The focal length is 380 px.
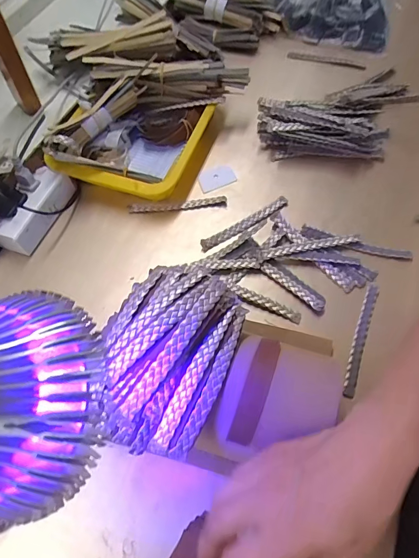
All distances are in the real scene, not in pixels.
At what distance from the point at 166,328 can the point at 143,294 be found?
0.04 meters

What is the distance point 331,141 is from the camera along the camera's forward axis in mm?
536

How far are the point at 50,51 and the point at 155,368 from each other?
0.56 m

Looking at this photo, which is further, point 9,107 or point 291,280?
point 9,107

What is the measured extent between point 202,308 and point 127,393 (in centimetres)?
8.3

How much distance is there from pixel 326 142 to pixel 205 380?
40.7cm

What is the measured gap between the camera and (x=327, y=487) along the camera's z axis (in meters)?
0.22

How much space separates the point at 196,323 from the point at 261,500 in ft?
0.41

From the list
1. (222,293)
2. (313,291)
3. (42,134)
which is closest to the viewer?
(222,293)

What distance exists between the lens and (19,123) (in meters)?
0.57

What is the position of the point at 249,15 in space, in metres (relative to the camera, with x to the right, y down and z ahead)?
(0.073, -0.482, 0.695)

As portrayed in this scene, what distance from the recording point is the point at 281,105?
1.802ft

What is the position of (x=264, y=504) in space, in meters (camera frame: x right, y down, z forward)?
(0.033, 0.134, 0.226)

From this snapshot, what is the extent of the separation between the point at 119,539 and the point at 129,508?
0.085ft

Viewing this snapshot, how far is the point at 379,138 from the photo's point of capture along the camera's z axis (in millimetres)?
534

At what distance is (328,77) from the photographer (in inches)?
27.33

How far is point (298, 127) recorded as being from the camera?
1.779ft

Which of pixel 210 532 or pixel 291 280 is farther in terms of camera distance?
pixel 291 280

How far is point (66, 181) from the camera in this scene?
0.52 metres

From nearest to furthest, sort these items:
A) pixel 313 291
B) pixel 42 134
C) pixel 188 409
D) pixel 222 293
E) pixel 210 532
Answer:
pixel 210 532 → pixel 188 409 → pixel 222 293 → pixel 313 291 → pixel 42 134

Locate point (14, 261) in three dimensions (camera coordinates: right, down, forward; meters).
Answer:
(-0.254, -0.023, 0.495)

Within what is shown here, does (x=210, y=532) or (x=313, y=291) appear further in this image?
(x=313, y=291)

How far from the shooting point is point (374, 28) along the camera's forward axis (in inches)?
26.21
